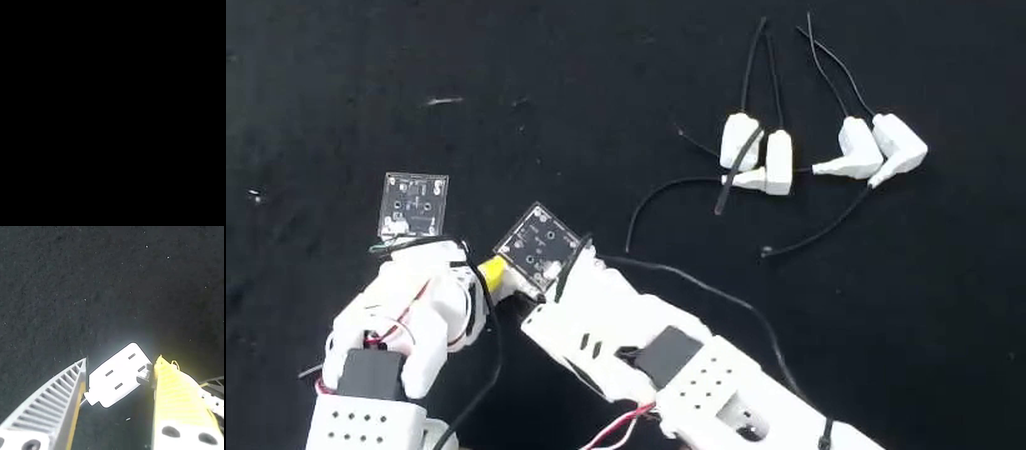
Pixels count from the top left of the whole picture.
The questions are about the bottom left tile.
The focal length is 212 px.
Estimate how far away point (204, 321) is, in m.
0.195
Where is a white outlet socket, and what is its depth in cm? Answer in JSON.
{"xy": [115, 382], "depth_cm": 16.0}
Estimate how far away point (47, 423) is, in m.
0.082
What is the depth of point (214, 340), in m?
0.191
